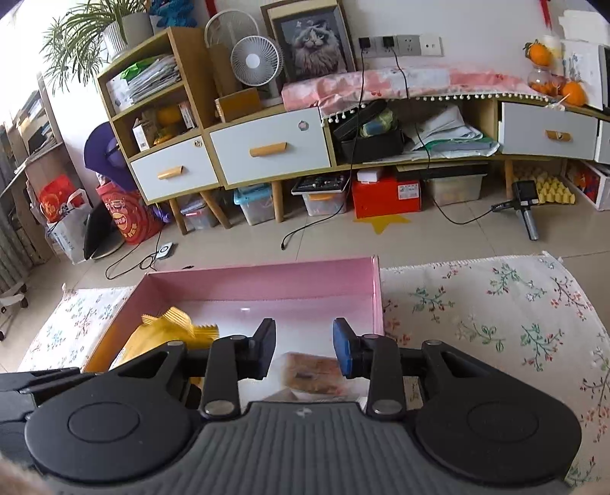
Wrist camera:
Query: how much further back is the tiled floor at column 419, row 236 compared to the pink box at column 267, row 282
[metres] Format: JSON
Result: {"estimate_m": 0.540}
Query: Which object lies further away from the lens, the floral tablecloth at column 477, row 312 or the drawer cabinet at column 271, row 149? Format: JSON
Result: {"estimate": "drawer cabinet"}
Query: Are the camera and point column 162, row 256 less than 2m apart? Format: JSON
Result: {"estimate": true}
Query: Tell me the distance from the camera to point column 168, row 196. [metres] Format: JSON
Result: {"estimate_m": 1.009}
